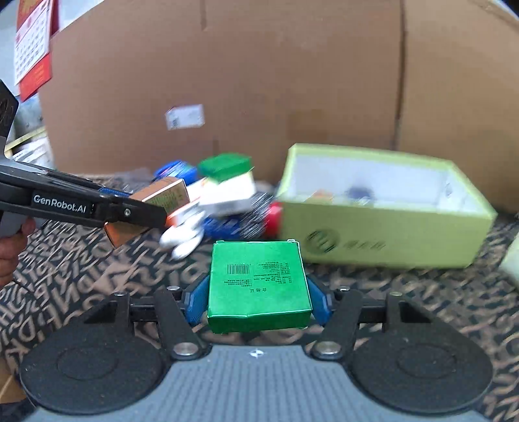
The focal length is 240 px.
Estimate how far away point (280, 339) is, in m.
0.202
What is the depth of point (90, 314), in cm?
6.8
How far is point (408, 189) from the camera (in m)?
0.348
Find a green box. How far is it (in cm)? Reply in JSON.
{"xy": [258, 287], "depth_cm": 12.1}
